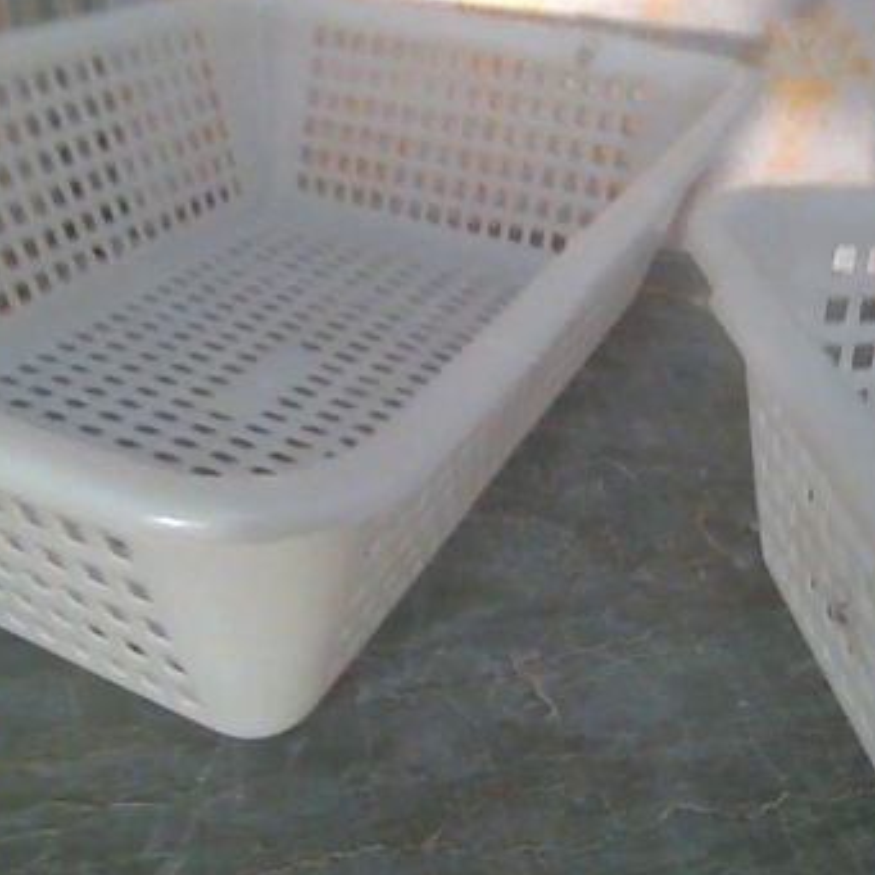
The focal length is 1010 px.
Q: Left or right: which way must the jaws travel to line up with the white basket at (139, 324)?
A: Left.
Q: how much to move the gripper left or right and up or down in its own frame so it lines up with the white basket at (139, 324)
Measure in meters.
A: 0.128m to the left, then 0.079m down.
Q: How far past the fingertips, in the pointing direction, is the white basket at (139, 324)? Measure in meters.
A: Around 0.300m.
